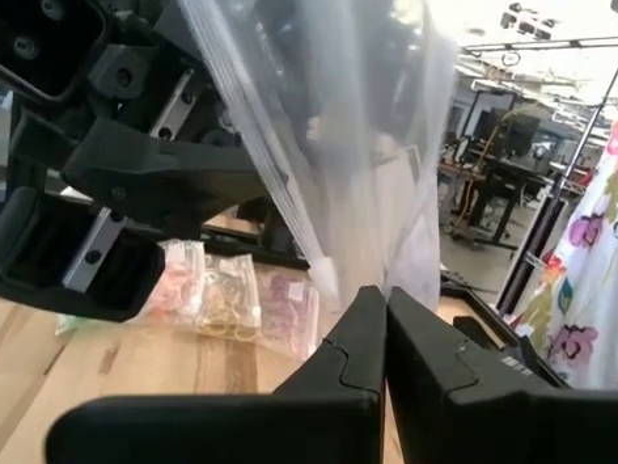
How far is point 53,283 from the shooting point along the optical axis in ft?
0.562

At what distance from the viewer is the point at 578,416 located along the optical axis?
0.110ft

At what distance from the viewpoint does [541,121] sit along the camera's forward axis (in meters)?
4.540

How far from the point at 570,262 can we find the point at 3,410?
168.0cm

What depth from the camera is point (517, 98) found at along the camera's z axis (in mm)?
4569

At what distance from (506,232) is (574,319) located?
11.694 feet

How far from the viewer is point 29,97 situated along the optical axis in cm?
16.5

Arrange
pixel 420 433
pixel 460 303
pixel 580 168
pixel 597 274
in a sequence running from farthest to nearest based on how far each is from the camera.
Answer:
pixel 580 168, pixel 597 274, pixel 460 303, pixel 420 433

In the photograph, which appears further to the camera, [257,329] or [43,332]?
[257,329]

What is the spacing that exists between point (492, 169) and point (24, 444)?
5037 mm

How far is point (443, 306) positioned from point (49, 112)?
0.678 meters

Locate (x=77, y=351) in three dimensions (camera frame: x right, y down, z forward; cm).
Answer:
(-21.1, 11.0, 40.7)

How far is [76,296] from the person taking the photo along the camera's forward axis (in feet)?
0.581

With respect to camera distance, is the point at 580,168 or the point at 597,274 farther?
the point at 580,168

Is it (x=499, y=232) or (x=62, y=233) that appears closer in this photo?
(x=62, y=233)

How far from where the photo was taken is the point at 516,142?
463.8 centimetres

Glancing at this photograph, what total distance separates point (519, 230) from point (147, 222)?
16.848 feet

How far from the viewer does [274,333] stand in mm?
504

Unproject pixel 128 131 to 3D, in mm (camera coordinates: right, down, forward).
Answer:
(-65, -37, 161)

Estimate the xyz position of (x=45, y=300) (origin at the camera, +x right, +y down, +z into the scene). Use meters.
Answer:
(-0.100, 0.026, 0.170)

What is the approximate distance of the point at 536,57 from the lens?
442.1cm

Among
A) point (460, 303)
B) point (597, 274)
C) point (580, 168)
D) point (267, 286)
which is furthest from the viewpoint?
point (580, 168)

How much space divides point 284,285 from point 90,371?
26.7 centimetres
